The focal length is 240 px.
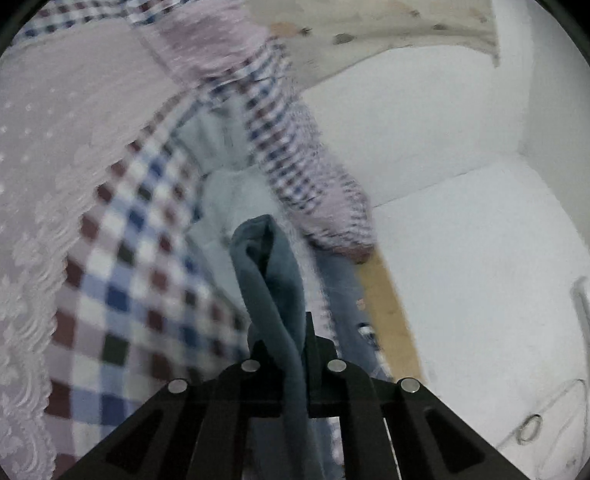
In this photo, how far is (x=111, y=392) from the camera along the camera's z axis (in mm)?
100

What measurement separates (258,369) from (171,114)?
421 millimetres

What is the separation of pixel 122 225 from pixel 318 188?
79.1cm

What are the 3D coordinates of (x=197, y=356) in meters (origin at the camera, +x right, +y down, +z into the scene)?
(-0.106, 0.124, 0.218)

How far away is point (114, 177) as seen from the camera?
19.5cm

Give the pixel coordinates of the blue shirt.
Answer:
(271, 268)

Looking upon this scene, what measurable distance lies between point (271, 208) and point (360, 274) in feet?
3.816

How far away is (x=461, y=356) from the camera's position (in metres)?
1.030

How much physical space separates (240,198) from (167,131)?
168 millimetres

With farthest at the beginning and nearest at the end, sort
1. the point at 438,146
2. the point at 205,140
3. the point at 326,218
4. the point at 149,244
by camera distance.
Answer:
1. the point at 438,146
2. the point at 326,218
3. the point at 205,140
4. the point at 149,244

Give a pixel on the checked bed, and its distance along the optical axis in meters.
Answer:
[134, 260], 0.193 meters

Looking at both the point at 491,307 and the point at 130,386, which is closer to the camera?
the point at 130,386

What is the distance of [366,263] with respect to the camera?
1.506m

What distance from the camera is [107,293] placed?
145 millimetres

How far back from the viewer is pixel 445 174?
1622 millimetres

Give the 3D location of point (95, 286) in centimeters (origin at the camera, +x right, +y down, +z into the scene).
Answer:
(-15.9, 3.4, 13.6)

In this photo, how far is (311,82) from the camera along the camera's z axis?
38.12 inches

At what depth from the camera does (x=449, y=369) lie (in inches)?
40.22

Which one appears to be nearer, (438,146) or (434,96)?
(434,96)
